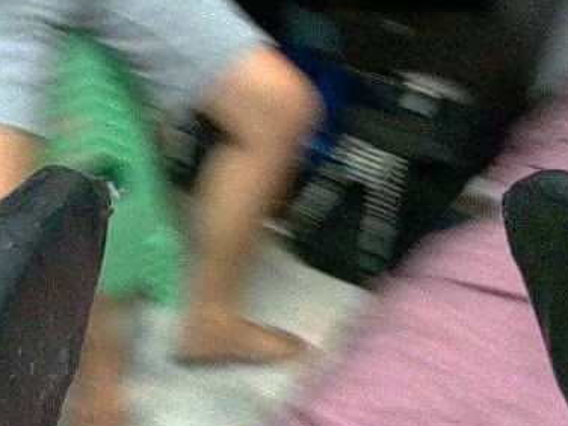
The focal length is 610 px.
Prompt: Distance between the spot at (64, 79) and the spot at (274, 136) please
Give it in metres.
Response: About 0.31 m, straight-line.

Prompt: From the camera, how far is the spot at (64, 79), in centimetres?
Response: 84 cm or so.

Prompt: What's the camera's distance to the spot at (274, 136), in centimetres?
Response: Estimated at 88 cm.

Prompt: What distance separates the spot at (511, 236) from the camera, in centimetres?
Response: That's 11 cm.

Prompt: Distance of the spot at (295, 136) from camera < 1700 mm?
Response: Yes

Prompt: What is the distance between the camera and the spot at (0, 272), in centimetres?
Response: 7 cm from the camera.

